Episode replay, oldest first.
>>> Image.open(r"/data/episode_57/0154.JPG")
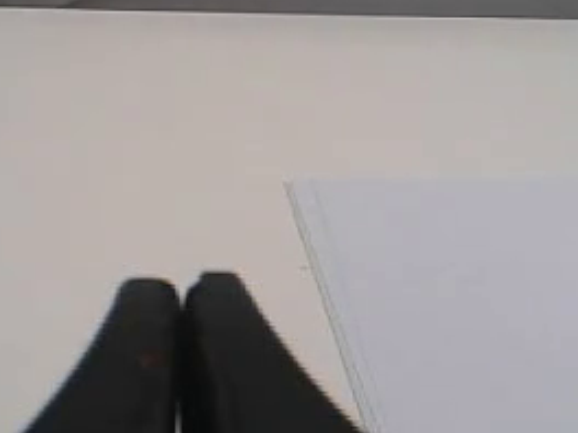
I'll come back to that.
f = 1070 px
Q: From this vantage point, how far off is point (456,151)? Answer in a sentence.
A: The camera is separated from point (456,151) by 585 mm.
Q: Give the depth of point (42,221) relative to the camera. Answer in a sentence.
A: From where the picture was taken, point (42,221) is about 494 mm away.
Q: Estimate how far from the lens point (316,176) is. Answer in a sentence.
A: From where the picture was taken, point (316,176) is about 550 mm away.
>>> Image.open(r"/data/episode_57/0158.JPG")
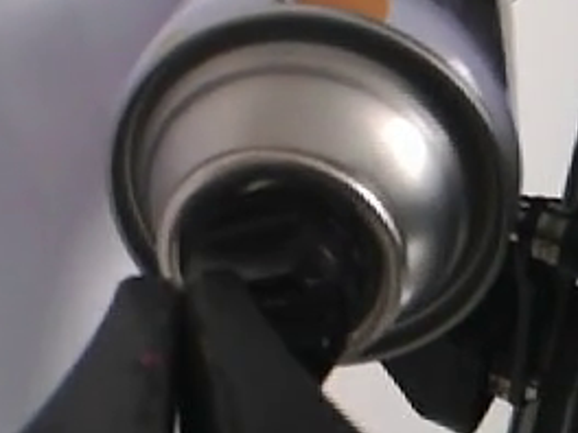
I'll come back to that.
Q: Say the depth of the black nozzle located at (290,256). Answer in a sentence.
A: The distance between the lens and the black nozzle located at (290,256) is 136 mm.
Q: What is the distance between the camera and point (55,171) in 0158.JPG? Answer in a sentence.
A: Looking through the camera, point (55,171) in 0158.JPG is about 249 mm away.
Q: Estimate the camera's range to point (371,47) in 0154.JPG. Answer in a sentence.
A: Point (371,47) in 0154.JPG appears at a camera distance of 688 mm.
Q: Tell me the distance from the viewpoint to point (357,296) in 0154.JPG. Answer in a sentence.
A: Measured from the camera, point (357,296) in 0154.JPG is 475 mm away.
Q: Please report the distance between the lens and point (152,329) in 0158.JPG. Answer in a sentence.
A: The image puts point (152,329) in 0158.JPG at a depth of 102 mm.
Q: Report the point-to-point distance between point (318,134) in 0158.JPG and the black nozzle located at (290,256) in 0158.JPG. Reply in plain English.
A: Straight-line distance, point (318,134) in 0158.JPG to the black nozzle located at (290,256) in 0158.JPG: 17 mm.
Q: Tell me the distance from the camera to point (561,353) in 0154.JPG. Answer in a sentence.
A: Point (561,353) in 0154.JPG is at a depth of 462 mm.
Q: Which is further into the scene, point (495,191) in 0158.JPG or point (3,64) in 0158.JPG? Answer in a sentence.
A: Of point (495,191) in 0158.JPG and point (3,64) in 0158.JPG, the one with the larger depth is point (3,64) in 0158.JPG.
